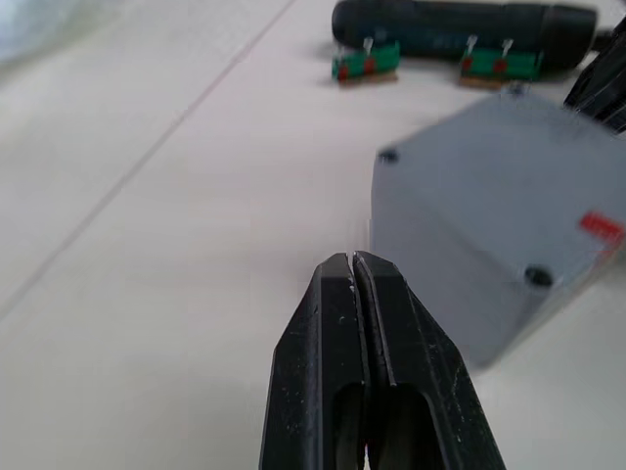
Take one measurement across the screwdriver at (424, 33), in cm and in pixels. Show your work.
Physical size: about 16.8 cm
Opposite edges: (332, 30), (593, 40)
Size in pixels = sqrt((593 - 332)^2 + (40 - 30)^2) = 261 px
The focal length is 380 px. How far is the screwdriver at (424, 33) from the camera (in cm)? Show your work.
Distance from the camera = focal length * physical size / size in pixels = 380 * 16.8 / 261 = 24.5 cm
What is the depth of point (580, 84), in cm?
16.8
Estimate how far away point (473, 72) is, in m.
0.251
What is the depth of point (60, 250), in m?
0.193
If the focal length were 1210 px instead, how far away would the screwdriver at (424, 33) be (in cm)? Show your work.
Distance from the camera = focal length * physical size / size in pixels = 1210 * 16.8 / 261 = 77.9 cm
